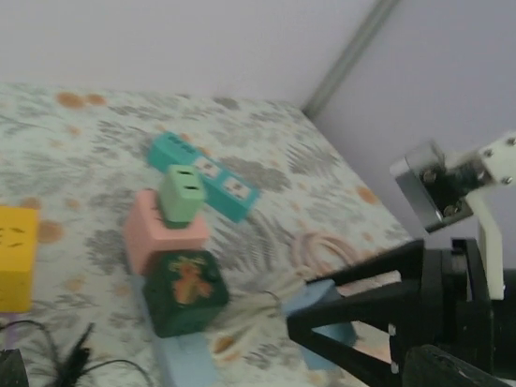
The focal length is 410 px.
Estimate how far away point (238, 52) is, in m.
0.695
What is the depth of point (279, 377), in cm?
41.8
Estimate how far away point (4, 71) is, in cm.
53.2
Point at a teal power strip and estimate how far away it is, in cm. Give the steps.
Position in the image: (233, 194)
Endpoints: (152, 143), (251, 208)
Size in the image = sqrt((251 - 152)**2 + (208 - 143)**2) = 118 px
Real size ~ 15.6 cm
Depth = focal length * real size / size in the image = 410 * 15.6 / 118 = 54.2 cm
